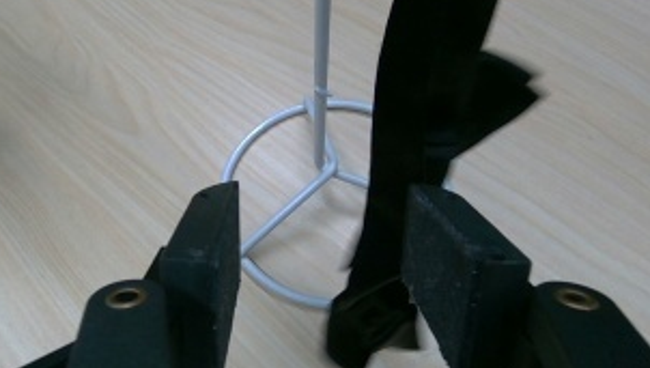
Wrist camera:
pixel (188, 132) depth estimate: 300 mm
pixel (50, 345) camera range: 231 mm
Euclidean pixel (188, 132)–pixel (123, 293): 245 mm
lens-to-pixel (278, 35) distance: 345 mm
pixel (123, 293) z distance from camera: 68 mm
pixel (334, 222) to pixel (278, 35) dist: 157 mm
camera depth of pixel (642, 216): 277 mm
